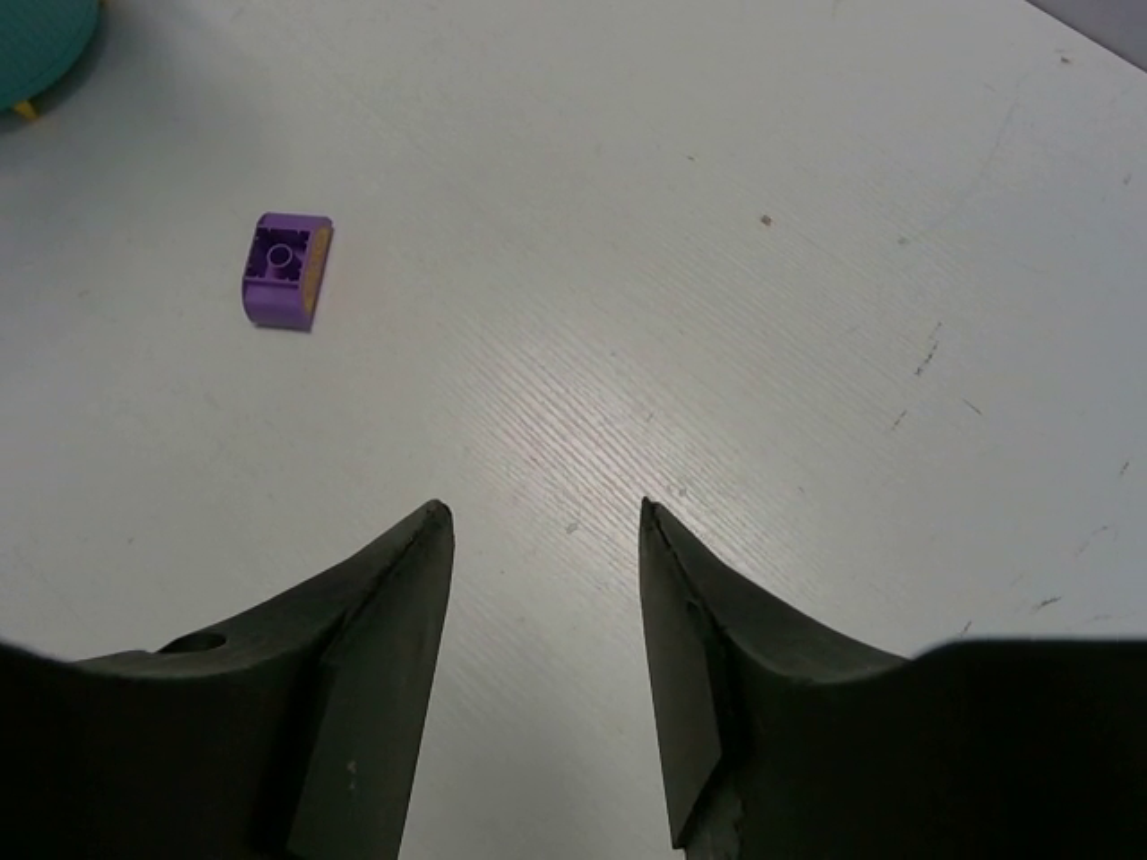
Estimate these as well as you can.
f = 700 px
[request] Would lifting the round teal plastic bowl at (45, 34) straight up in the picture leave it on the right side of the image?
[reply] no
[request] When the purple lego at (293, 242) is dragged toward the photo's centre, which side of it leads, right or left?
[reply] right
